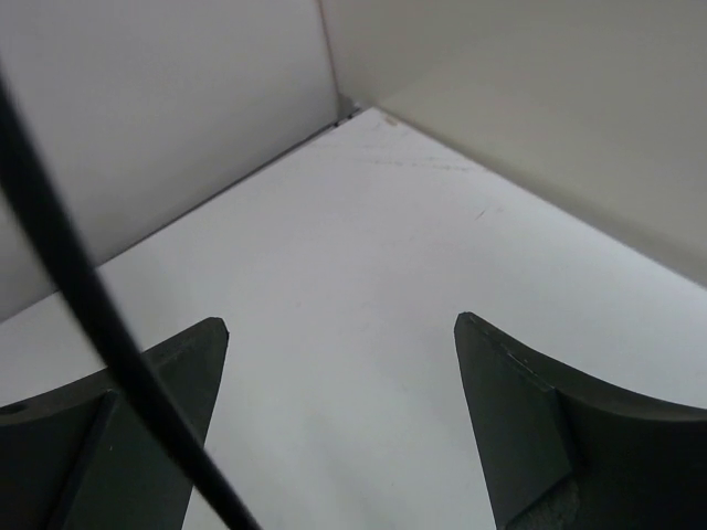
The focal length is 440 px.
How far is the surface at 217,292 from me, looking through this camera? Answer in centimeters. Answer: roughly 50.6 cm
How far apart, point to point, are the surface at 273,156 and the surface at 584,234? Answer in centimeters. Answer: roughly 51.8 cm
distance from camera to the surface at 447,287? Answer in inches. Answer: roughly 17.7 in
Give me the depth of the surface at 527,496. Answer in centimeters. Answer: roughly 8.8 cm
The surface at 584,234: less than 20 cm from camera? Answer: no
